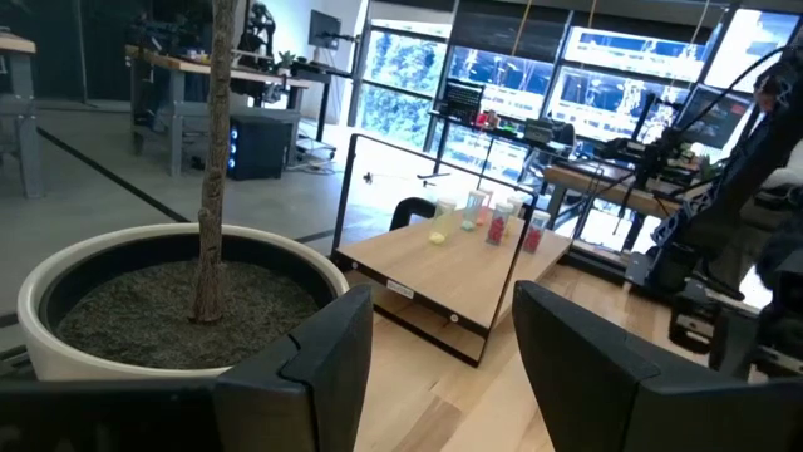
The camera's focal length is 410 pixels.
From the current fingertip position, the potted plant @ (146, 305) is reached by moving 13.0 cm left, 4.0 cm down and 6.5 cm forward.
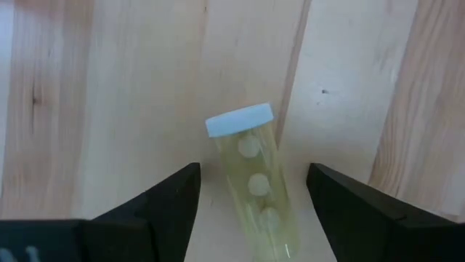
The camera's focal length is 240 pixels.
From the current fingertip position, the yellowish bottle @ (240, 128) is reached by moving 0.8 cm left, 2.2 cm up and 0.2 cm back.
